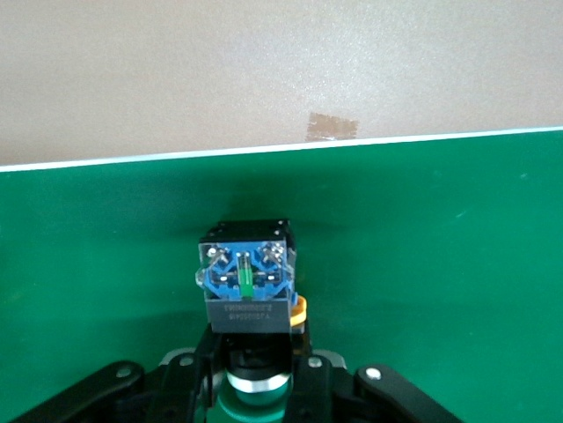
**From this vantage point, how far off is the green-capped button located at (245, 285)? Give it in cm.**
12.7 centimeters

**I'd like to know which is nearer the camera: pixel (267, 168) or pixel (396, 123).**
pixel (267, 168)

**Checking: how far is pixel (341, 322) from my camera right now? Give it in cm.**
15.7 centimeters

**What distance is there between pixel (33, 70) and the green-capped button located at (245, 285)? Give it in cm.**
19.7 centimeters

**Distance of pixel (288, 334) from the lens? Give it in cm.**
13.5 centimeters

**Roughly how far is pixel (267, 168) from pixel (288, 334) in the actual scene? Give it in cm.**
6.8 centimeters

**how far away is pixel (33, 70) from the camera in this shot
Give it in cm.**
20.7 centimeters

